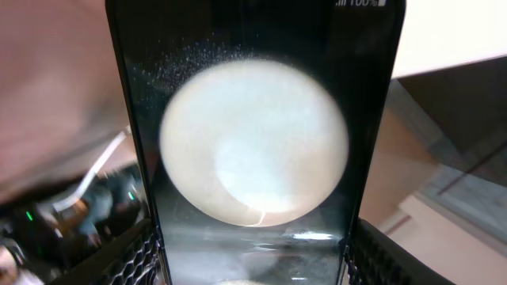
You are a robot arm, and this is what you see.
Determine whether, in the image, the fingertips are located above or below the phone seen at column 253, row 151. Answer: Below
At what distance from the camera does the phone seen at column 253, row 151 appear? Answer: Approximately 7.7 cm
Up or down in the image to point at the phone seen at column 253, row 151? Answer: Up
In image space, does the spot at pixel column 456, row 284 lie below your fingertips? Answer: Yes
